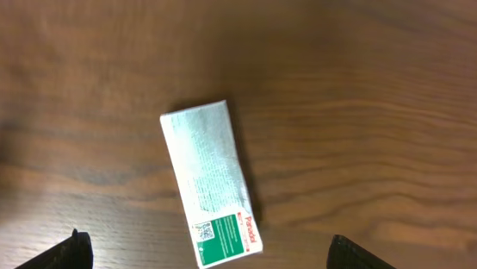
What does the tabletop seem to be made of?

Dark brown wood

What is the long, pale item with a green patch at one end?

A small, slim box or packet

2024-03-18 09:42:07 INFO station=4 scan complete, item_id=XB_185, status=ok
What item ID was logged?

The logged item ID was XB_185.

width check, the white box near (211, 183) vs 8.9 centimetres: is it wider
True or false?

false

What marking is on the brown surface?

It has streaky, wood-like grain in lighter and darker browns.

